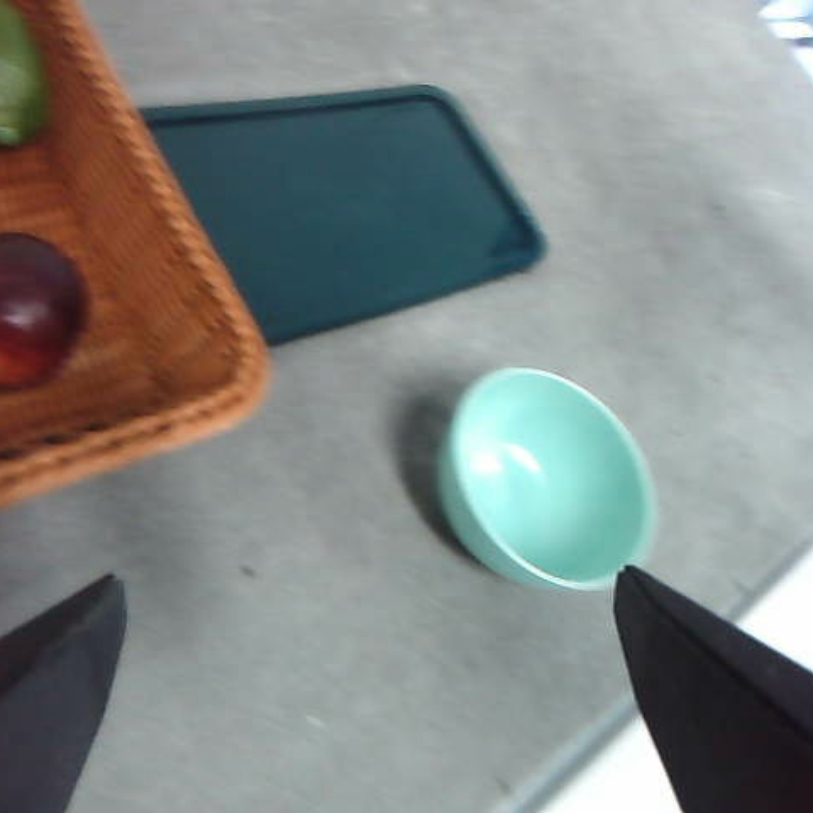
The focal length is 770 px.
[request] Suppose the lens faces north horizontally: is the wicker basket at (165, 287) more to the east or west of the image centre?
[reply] west
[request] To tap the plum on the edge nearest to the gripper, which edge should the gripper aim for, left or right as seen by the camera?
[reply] right
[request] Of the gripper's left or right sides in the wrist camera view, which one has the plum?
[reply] left
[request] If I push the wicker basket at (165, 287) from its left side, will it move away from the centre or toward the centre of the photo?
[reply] toward the centre
